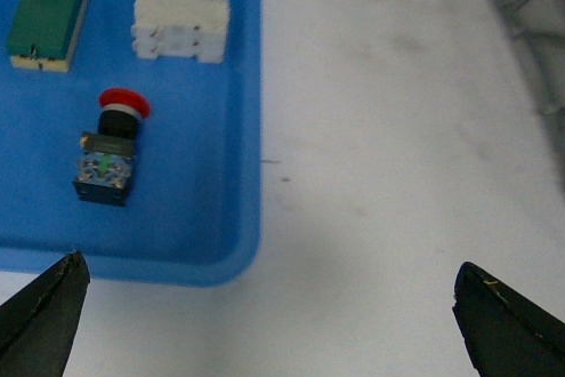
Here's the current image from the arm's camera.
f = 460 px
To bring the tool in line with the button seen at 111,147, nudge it left.
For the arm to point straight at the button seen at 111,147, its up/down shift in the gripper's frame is 72 mm down.
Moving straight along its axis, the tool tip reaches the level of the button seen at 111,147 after 187 mm.
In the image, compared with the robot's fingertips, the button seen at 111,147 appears higher.
